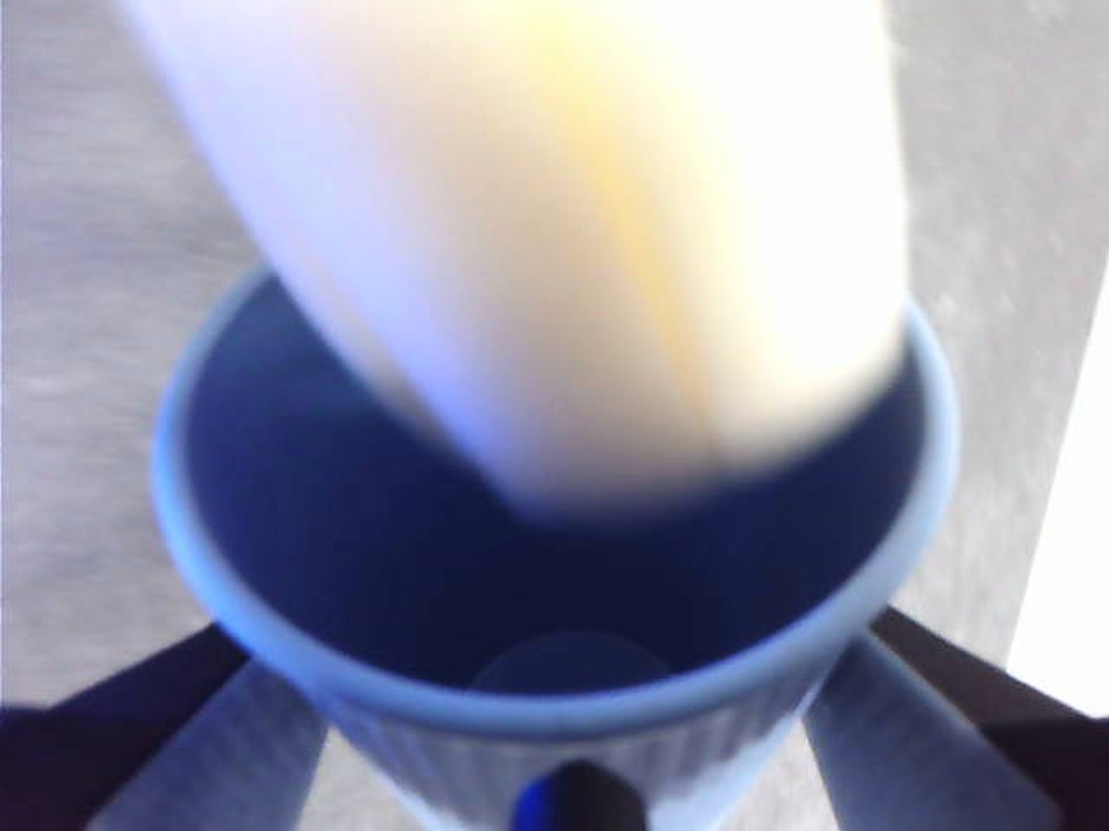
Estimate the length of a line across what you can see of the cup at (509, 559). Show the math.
True size ≈ 6.0 cm
Edge pixels: (166, 540), (900, 581)
Size in pixels = sqrt((900 - 166)^2 + (581 - 540)^2) = 735 px
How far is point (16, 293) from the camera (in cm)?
15.3
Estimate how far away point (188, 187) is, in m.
0.168
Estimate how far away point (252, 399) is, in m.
0.087
